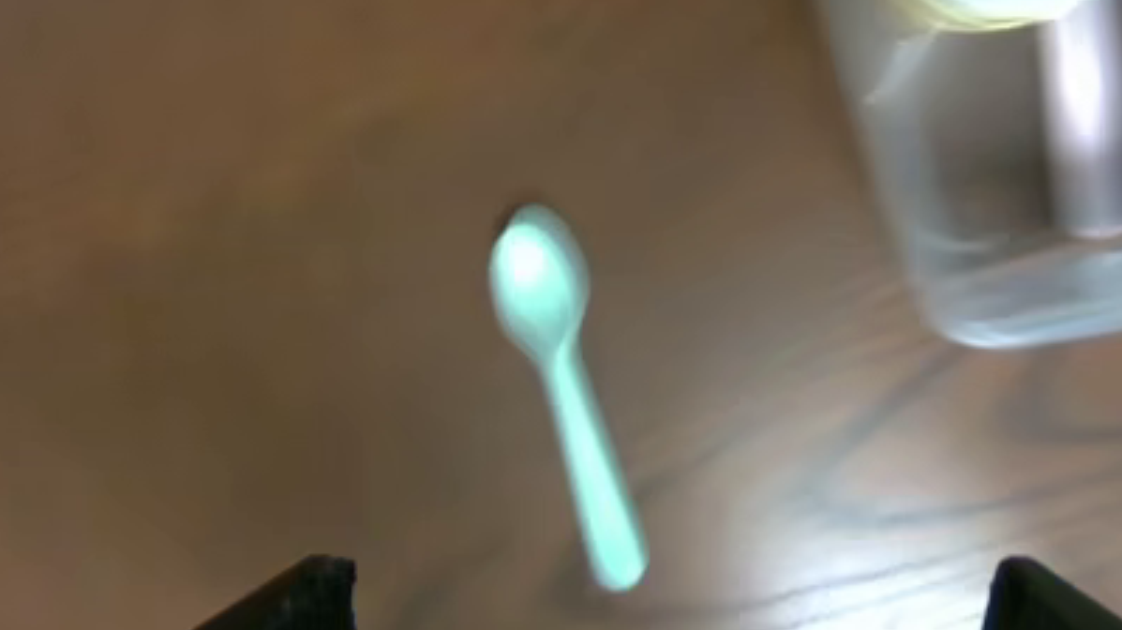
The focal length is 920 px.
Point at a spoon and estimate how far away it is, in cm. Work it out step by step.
Pixel: (532, 268)
Edge pixels: (522, 210), (606, 586)
Size in pixels = √((606 - 522)² + (586 - 210)²) = 385 px
Real size ≈ 16.7 cm
Distance from the camera = focal length × real size / size in pixels = 920 × 16.7 / 385 = 39.9 cm
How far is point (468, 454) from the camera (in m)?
0.397
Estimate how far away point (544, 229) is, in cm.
38.6
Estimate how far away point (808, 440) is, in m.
0.387
